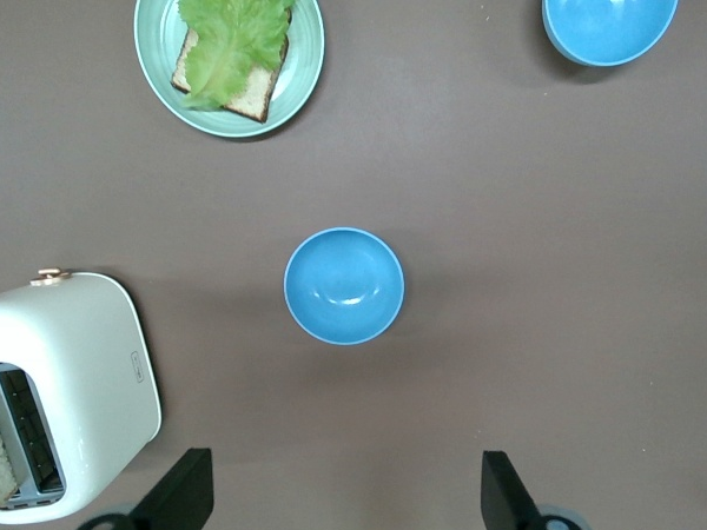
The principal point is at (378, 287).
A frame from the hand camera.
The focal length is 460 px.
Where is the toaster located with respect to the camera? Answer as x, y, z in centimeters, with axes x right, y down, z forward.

-28.5, 12.0, 43.3

